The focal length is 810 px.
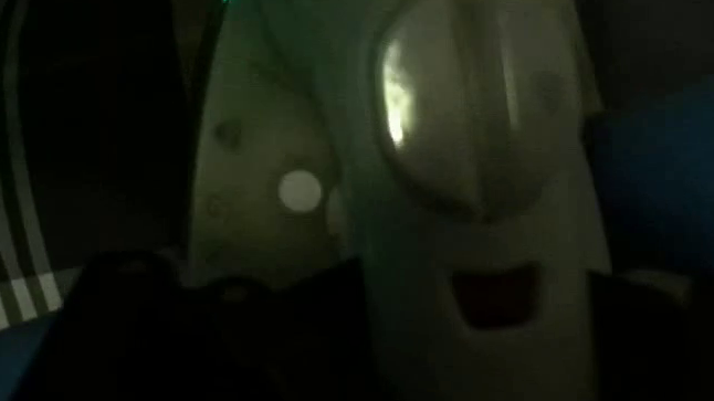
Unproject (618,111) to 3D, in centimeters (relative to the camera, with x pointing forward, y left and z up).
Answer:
(28.5, -8.8, 3.1)

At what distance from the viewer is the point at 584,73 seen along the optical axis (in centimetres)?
29.6

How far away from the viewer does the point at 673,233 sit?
10.55 inches

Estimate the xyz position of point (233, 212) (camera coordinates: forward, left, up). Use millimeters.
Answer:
(174, 27, -3)

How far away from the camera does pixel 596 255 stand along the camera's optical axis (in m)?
0.147

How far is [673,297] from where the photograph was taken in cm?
13.1

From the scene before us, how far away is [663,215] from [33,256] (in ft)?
0.690

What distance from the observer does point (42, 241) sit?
277 millimetres

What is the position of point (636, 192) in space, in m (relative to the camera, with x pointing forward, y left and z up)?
(0.271, -0.089, 0.003)

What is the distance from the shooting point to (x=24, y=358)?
26.2 cm

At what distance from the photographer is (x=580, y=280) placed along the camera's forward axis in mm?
133

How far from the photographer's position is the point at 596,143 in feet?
0.902

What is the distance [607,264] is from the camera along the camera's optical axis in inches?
5.94
